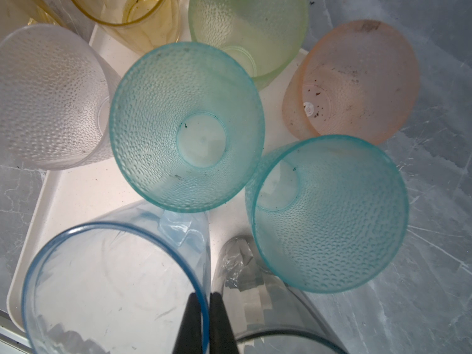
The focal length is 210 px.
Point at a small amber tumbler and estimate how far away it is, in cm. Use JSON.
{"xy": [142, 22], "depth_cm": 13.4}
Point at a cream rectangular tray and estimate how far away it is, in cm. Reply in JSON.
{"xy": [81, 193], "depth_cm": 23.3}
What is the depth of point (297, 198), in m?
0.218
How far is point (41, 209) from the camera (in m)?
0.231
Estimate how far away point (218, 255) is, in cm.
23.2
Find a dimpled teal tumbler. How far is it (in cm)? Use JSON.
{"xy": [190, 124], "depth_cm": 21.8}
